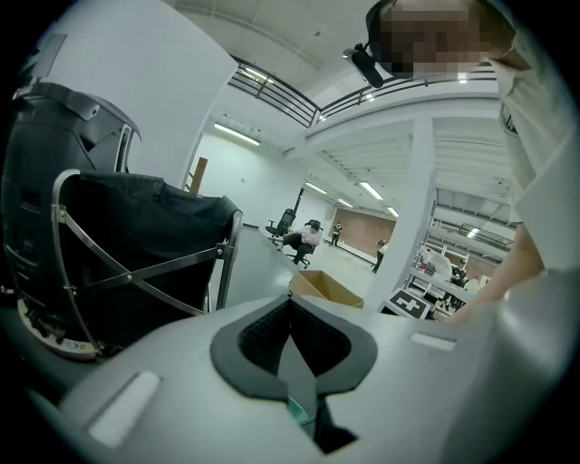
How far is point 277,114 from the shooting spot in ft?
7.814

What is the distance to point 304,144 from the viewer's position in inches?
112.17

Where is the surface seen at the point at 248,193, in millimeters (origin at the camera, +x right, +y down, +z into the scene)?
(-1163, -1014, 3727)

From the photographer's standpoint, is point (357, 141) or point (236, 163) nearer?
point (357, 141)

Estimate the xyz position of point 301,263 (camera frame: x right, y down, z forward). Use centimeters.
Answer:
(26.9, 80.2, 315.2)

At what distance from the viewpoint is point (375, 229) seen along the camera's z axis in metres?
4.755

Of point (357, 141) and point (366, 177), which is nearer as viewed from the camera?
point (357, 141)

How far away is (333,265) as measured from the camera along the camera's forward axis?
3.649 metres

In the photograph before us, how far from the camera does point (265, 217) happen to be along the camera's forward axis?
4.166m

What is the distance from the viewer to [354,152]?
8.872 feet

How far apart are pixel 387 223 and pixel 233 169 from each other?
5.425 m

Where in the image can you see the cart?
[136,244]

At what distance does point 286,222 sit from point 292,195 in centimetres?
103.5

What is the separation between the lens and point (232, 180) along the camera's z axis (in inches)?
134.72

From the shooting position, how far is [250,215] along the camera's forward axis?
3928mm

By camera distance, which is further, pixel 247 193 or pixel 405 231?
pixel 247 193

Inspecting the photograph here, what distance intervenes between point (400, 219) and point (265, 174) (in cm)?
355.3

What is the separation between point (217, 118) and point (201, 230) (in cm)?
389.3
